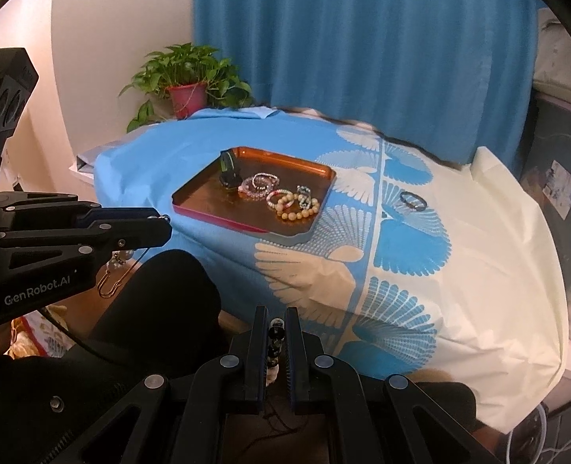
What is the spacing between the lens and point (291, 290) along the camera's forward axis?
33.3cm

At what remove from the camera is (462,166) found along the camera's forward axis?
0.66m

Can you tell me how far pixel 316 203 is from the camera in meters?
0.40

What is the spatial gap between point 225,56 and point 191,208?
71.2cm

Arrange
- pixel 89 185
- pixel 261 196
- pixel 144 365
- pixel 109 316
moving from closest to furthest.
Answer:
pixel 144 365 < pixel 109 316 < pixel 261 196 < pixel 89 185

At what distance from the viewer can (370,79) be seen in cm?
65.9

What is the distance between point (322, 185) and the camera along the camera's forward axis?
0.46m

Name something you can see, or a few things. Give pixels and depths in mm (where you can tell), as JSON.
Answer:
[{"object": "black-and-white bead bracelet", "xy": [274, 338]}, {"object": "pearl pin", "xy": [117, 261]}, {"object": "orange tray", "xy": [214, 215], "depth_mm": 380}, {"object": "dark bangle", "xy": [412, 200]}]

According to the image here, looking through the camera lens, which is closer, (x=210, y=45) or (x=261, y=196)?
(x=261, y=196)

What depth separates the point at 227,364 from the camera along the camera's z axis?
0.236ft

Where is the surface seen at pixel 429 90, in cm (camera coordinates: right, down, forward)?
(43.7, -43.5, 55.1)

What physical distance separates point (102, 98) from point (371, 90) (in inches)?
34.41

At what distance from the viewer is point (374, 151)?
63.3 centimetres

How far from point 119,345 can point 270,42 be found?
940 mm

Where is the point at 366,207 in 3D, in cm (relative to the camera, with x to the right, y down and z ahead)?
(14.5, -4.6, 42.0)

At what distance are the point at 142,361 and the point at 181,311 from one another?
0.304ft

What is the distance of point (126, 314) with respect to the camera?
0.784 feet

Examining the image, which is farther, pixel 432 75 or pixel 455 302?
pixel 432 75
